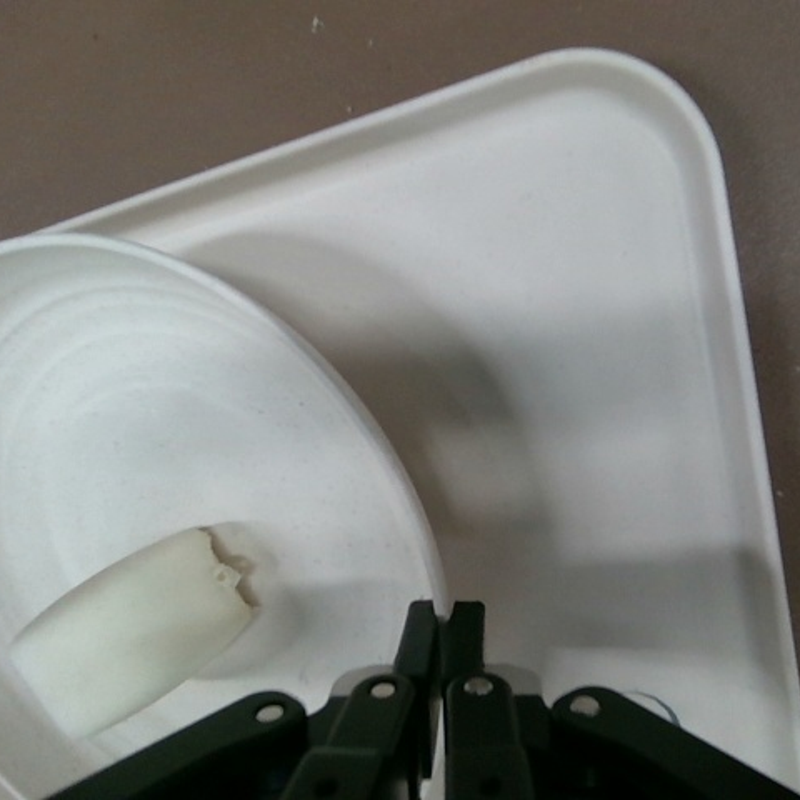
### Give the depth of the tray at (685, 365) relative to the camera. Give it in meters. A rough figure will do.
0.15

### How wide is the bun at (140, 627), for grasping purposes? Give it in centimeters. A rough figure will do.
4

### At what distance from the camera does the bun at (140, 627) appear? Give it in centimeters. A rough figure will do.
16

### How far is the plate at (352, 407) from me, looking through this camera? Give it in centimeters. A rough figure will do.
15

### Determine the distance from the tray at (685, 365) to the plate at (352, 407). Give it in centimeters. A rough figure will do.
8

